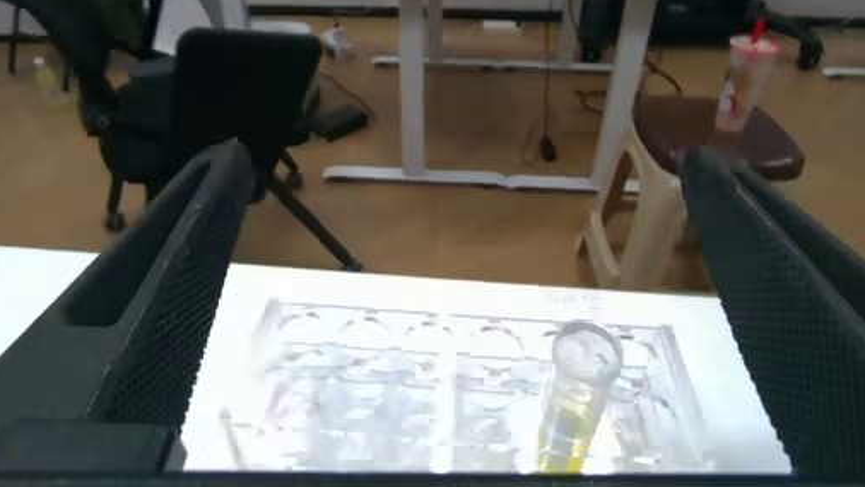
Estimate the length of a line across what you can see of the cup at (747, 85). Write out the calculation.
Actual size: about 18.0 cm
Edges: (738, 132), (756, 41)
Size in pixels = sqrt((756 - 738)^2 + (132 - 41)^2) = 93 px
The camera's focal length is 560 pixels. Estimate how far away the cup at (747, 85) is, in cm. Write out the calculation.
Depth = focal length * actual size / size in pixels = 560 * 18.0 / 93 = 108.4 cm
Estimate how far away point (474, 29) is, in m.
2.953
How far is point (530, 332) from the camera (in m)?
0.391
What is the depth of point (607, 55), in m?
2.640
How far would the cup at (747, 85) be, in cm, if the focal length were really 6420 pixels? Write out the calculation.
Depth = focal length * actual size / size in pixels = 6420 * 18.0 / 93 = 1242.6 cm
